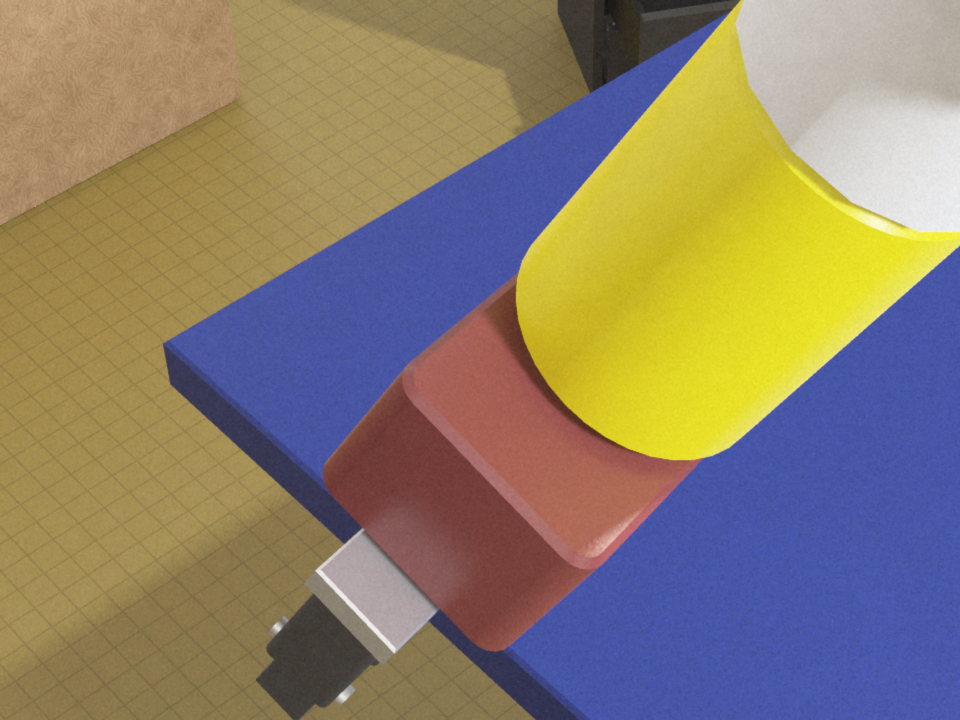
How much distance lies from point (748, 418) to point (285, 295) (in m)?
0.607

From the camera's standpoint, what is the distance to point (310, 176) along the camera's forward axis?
6.860ft

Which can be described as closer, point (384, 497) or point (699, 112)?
point (699, 112)

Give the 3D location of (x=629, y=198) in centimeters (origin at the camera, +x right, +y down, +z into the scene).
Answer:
(2.3, -2.5, 31.8)

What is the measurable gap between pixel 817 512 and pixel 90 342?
47.50 inches

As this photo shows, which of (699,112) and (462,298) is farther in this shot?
(462,298)

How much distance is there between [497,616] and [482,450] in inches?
1.26

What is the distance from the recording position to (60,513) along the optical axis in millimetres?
1787

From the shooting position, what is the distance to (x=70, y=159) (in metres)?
2.060

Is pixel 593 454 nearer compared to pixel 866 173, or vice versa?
pixel 866 173

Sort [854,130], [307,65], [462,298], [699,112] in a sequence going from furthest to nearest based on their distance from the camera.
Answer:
[307,65]
[462,298]
[699,112]
[854,130]

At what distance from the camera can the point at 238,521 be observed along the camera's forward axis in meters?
1.777

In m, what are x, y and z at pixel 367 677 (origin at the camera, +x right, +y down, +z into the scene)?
(-0.090, 0.253, 1.660)

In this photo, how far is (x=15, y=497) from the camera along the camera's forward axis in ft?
5.909

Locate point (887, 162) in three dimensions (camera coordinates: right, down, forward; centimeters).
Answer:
(5.5, -2.7, 28.2)

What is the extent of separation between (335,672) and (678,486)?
0.477 m

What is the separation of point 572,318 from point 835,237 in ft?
0.172

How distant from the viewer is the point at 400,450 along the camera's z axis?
33.9 cm

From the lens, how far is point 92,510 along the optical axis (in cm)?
178.9

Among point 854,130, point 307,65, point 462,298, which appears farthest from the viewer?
point 307,65

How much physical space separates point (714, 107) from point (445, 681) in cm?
138.9

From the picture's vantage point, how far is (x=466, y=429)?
33.2cm

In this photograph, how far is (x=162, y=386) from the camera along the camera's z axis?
189.1 centimetres
